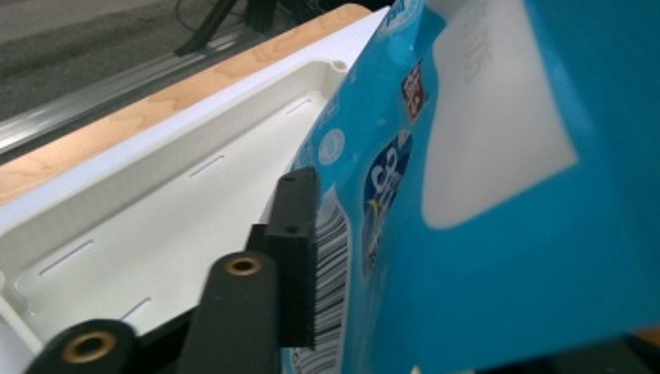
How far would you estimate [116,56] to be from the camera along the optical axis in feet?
4.383

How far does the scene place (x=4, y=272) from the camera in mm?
221

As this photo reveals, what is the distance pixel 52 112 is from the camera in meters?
1.120

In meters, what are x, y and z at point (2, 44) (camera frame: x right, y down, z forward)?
(-1.002, -0.436, 1.228)

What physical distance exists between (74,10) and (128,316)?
5.117 ft

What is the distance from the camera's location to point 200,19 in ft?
5.148

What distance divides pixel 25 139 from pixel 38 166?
0.955 meters

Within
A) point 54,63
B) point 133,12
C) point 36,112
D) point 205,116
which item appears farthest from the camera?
point 133,12

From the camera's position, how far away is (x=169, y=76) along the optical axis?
1.328m

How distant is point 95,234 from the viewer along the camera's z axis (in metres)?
0.263

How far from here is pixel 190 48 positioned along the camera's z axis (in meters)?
1.431

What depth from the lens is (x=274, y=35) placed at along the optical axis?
5.191ft

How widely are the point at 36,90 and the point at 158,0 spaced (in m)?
0.622

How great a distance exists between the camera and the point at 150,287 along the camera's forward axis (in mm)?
253

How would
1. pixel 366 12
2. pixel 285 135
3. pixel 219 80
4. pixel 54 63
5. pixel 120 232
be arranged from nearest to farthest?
1. pixel 120 232
2. pixel 285 135
3. pixel 219 80
4. pixel 366 12
5. pixel 54 63

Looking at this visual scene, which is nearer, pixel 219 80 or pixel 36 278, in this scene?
pixel 36 278

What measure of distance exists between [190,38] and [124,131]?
4.017ft

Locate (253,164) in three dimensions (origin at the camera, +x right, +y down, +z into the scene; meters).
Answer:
(-0.063, -0.018, 0.336)

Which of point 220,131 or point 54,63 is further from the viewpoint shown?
point 54,63

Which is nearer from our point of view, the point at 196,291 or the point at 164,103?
the point at 196,291

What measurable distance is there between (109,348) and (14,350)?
0.219 m

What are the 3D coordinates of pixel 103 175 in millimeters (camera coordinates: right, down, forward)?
(-142, -7, 252)
